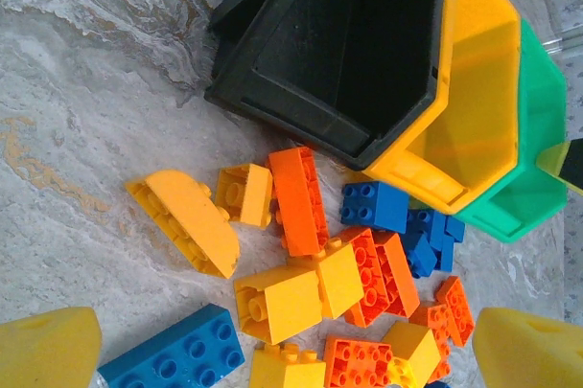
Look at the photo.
[request] Down or up in the image: which way moves the gripper toward the blue brick @ (171, 363)?
[reply] down
[request] To end up at the yellow brick @ (278, 304), should the blue brick @ (171, 363) be nudged left or right?
[reply] right
[request] In the image, should the yellow brick @ (278, 304) move up or down to reach the blue brick @ (171, 363)?
[reply] down
[request] If the gripper moves 47 mm straight forward, do its fingertips overshoot the position level with the yellow brick @ (278, 304)? (yes/no)
[reply] no
